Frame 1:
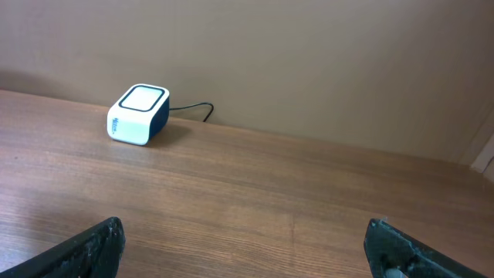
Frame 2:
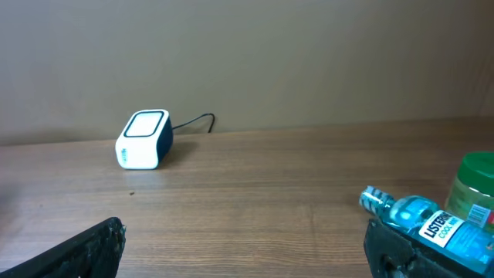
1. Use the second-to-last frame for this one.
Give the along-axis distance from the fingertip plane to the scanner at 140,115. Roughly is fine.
38cm.
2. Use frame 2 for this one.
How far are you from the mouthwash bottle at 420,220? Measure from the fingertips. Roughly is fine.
27cm.
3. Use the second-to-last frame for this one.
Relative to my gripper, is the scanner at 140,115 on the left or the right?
Left.
